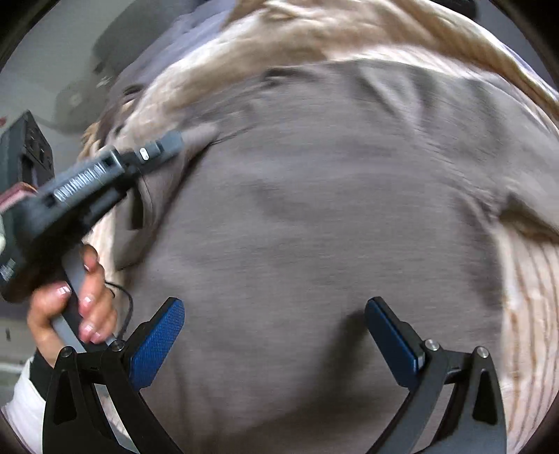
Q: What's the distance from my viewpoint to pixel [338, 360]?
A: 11.5 centimeters.
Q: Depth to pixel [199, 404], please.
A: 14.4 centimeters.
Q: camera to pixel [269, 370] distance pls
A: 13.0 centimeters.
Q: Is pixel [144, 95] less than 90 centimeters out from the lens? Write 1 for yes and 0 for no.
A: 1
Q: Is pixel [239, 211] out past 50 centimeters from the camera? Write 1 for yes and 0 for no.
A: 0
